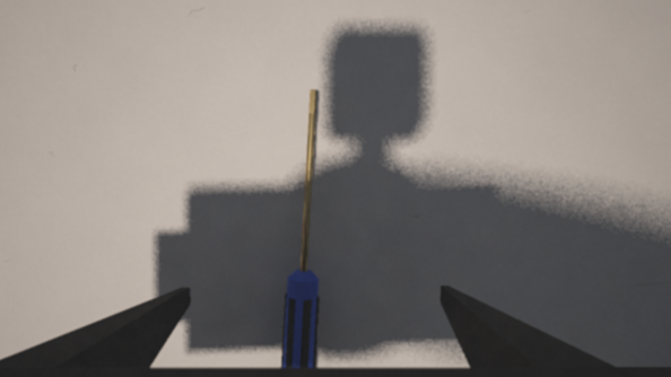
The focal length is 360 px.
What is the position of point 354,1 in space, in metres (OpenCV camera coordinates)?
(0.008, -0.082, 0.156)

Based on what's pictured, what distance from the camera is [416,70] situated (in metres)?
0.158

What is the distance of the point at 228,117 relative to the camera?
15.4cm

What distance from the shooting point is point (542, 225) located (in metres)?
0.160

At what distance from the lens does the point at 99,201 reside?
0.151m

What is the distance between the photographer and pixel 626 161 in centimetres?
16.2

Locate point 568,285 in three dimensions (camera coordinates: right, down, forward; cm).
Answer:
(10.4, 4.3, 16.1)

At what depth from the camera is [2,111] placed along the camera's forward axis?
14.9cm

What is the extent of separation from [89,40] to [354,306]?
6.34 inches

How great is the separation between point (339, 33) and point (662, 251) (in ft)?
0.572

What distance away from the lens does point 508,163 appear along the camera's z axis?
160 mm

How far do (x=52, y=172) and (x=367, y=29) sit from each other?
0.148 metres

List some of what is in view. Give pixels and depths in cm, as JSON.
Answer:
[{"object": "screwdriver", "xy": [303, 280], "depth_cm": 14.2}]

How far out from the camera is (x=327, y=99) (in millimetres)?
156

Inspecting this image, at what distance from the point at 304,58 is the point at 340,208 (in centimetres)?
6.7
